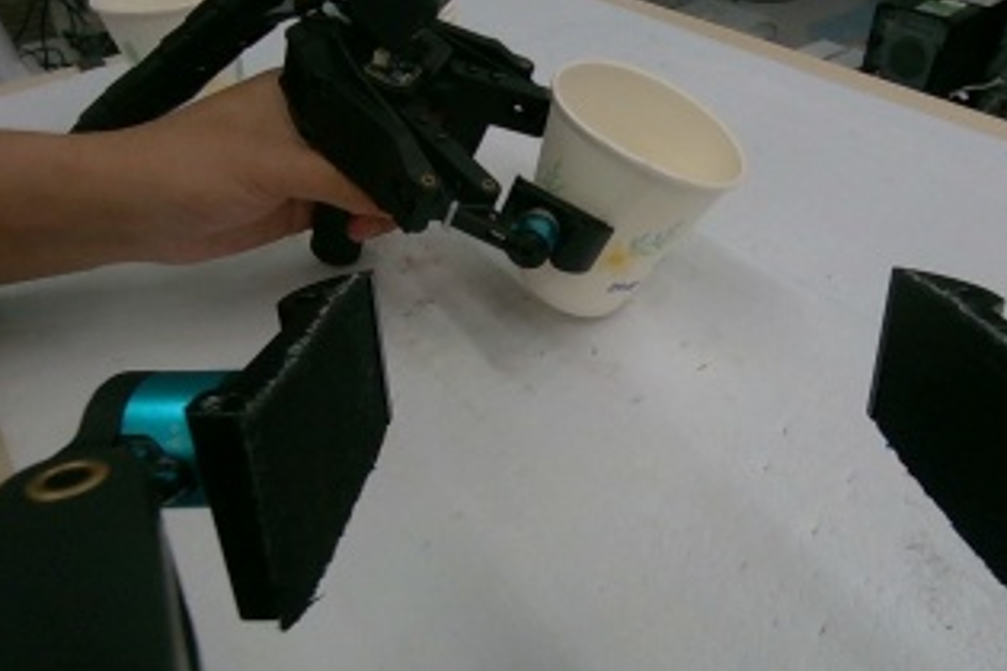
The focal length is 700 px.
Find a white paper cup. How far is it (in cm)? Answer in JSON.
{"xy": [628, 116], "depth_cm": 28.2}
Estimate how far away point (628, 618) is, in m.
0.206
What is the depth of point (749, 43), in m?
0.530
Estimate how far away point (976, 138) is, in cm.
41.4
